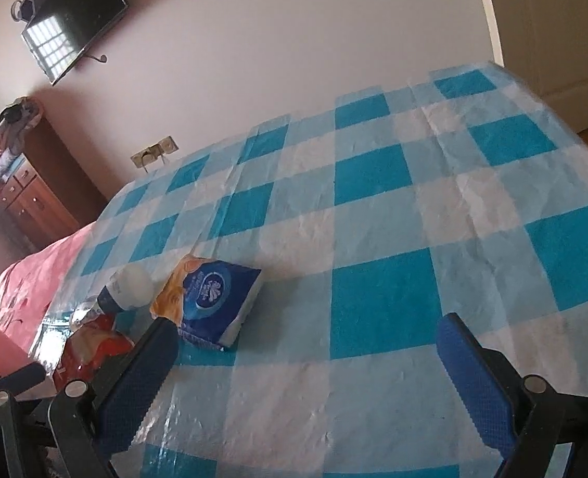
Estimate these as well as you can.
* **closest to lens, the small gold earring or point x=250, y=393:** Can't see any small gold earring
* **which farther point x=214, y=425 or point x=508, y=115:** point x=508, y=115
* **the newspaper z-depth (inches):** Can't see any newspaper
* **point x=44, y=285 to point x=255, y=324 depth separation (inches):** 19.7
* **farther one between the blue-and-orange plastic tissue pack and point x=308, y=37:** point x=308, y=37
